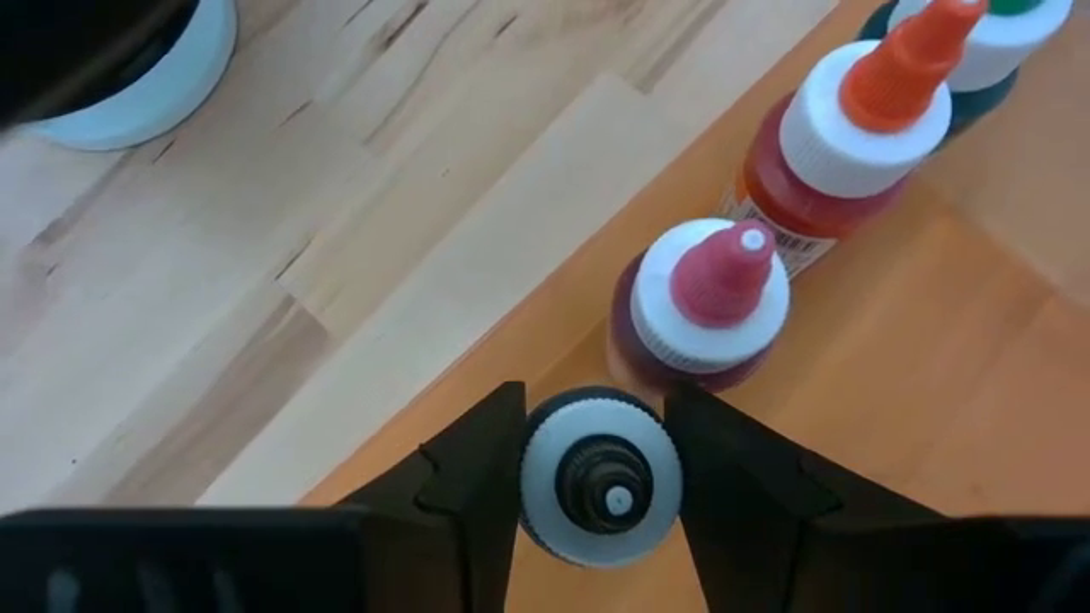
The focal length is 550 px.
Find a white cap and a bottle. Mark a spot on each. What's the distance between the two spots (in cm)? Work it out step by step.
White cap: pixel (1009, 34), depth ≈ 10.3 cm
Bottle: pixel (854, 130), depth ≈ 10.1 cm
Gap in the image plane ≈ 3.6 cm
Depth gap = 10.3 - 10.1 = 0.2 cm
Distance = √(gap in the image plane² + depth gap²) = √(3.6² + 0.2²) = 3.6 cm
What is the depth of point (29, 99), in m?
0.164
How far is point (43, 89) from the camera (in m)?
0.166
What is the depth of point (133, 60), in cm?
18.2
